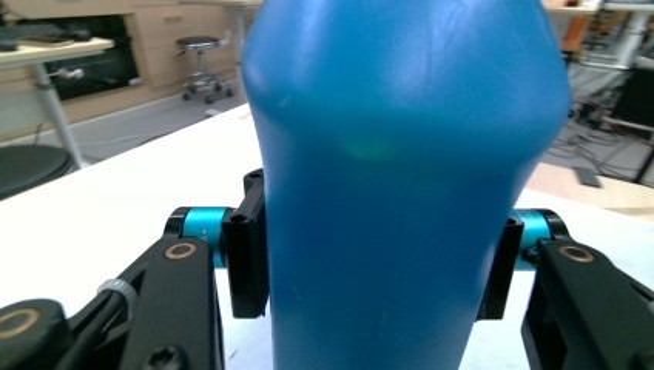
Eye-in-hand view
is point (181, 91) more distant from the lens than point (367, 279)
Yes.
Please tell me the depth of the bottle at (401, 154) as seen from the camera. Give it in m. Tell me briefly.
Depth: 0.046 meters.
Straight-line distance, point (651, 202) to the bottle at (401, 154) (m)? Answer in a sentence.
They're about 0.464 meters apart.
